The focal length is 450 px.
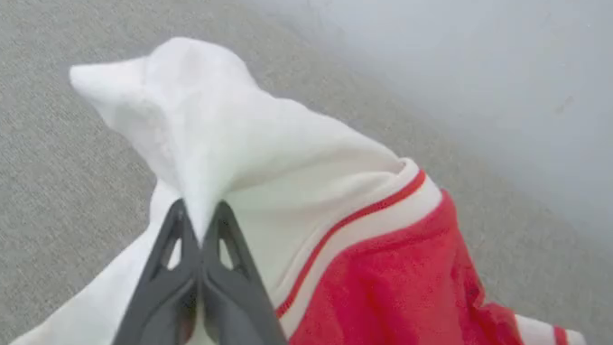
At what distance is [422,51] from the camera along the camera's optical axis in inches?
17.89

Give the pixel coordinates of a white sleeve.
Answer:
(222, 120)

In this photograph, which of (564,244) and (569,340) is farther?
(564,244)

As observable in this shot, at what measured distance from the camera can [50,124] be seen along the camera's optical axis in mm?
252

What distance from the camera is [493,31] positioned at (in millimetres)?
407

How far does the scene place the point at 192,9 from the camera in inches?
14.04

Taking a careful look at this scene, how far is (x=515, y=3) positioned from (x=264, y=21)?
19.4 cm

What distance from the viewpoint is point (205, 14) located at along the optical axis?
1.174ft

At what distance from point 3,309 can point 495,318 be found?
10.07 inches

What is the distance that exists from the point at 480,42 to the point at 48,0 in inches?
14.35

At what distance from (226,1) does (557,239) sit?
0.306 m

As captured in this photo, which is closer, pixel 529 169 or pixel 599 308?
pixel 599 308

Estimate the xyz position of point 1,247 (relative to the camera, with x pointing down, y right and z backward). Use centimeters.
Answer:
(4.1, -15.7, -20.5)

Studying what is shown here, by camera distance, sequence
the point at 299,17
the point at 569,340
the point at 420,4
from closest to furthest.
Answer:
the point at 569,340 < the point at 420,4 < the point at 299,17

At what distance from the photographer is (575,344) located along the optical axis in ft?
0.913

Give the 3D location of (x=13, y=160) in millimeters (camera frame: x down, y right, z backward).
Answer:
(-6, -171, -232)

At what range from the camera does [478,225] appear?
0.314 m

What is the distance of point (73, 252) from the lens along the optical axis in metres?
0.215
